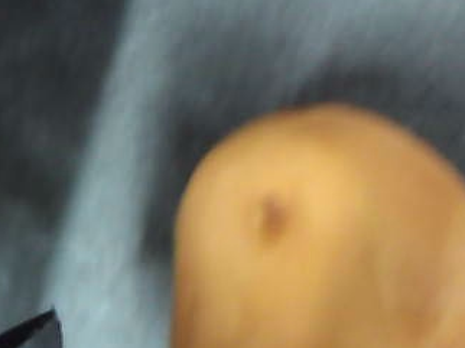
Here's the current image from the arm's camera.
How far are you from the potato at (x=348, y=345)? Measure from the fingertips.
3.8 cm.
